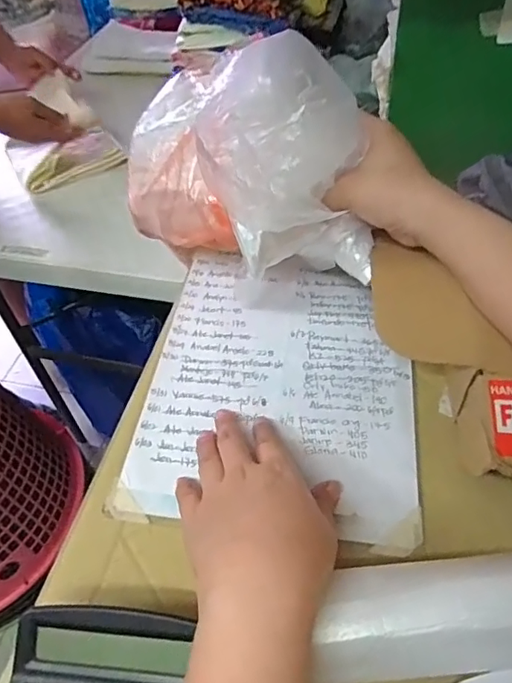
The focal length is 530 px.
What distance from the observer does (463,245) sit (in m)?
0.36

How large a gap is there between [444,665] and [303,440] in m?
0.17

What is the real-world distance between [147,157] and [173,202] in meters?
0.06

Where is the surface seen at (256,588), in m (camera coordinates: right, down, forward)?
(0.000, 0.115, 0.247)

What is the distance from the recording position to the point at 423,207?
376mm

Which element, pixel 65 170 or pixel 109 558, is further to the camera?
pixel 65 170

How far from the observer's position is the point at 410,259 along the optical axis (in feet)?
1.35

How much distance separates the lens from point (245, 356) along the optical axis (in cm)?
46.4

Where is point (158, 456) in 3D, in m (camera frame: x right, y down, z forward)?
(-0.075, 0.088, 0.406)

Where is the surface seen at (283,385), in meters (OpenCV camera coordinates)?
(0.023, 0.037, 0.442)

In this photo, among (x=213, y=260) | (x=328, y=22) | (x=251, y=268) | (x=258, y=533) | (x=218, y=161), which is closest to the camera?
(x=258, y=533)

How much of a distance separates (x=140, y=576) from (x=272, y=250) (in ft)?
0.81

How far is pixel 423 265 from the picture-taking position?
40.7cm

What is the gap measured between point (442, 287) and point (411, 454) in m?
0.13

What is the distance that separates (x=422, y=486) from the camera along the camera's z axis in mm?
379

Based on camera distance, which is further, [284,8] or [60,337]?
[60,337]

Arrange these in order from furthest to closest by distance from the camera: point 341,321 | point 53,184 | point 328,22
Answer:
point 328,22 → point 53,184 → point 341,321

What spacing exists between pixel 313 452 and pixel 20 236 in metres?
0.67

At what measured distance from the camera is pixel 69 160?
3.069 feet

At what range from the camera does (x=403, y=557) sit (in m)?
0.34

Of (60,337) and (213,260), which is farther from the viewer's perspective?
(60,337)

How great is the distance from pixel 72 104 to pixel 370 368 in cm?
76.4

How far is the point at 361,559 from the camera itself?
343 millimetres
